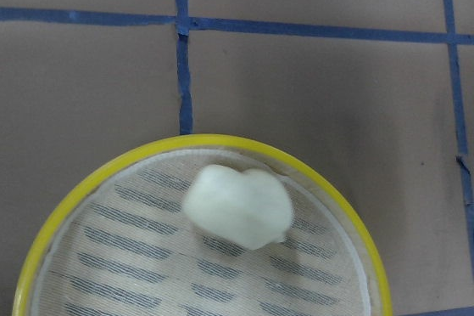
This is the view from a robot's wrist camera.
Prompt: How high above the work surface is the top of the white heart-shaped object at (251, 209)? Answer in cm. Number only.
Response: 5.5

